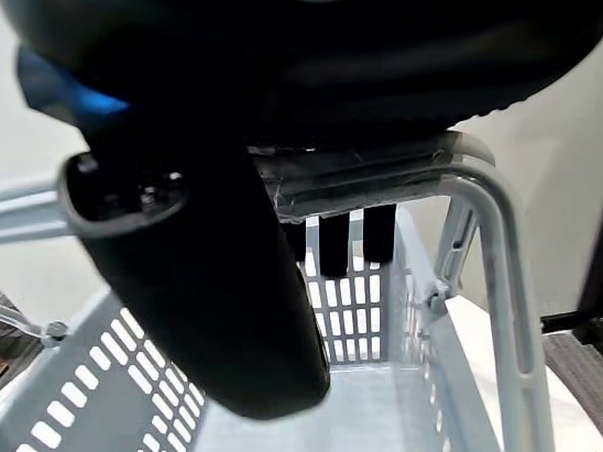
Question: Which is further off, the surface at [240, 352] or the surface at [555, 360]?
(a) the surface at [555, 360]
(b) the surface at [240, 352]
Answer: (a) the surface at [555, 360]

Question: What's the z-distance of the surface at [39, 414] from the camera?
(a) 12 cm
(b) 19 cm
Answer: (b) 19 cm

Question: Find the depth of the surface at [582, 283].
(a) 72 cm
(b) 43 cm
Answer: (a) 72 cm

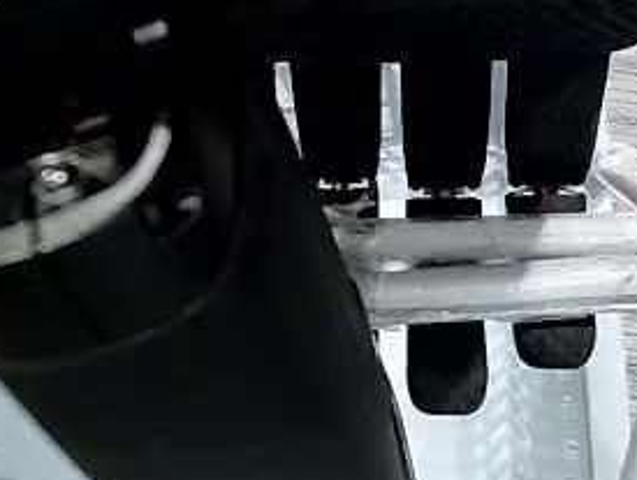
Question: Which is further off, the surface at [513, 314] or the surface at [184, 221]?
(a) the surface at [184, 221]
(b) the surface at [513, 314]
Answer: (b) the surface at [513, 314]

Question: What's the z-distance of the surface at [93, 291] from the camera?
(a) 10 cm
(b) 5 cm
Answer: (b) 5 cm

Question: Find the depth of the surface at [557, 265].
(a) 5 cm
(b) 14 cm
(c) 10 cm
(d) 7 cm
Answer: (c) 10 cm

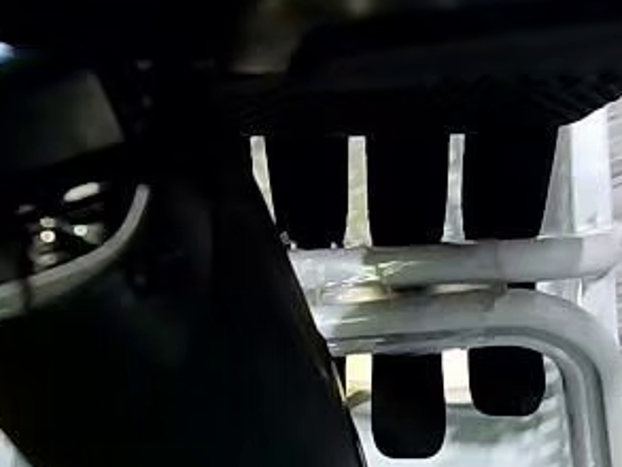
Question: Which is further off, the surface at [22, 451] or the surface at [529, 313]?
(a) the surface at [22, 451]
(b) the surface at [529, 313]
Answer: (b) the surface at [529, 313]

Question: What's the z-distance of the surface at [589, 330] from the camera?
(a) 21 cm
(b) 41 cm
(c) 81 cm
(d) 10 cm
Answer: (d) 10 cm

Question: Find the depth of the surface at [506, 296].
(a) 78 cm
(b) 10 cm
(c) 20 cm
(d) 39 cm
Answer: (b) 10 cm

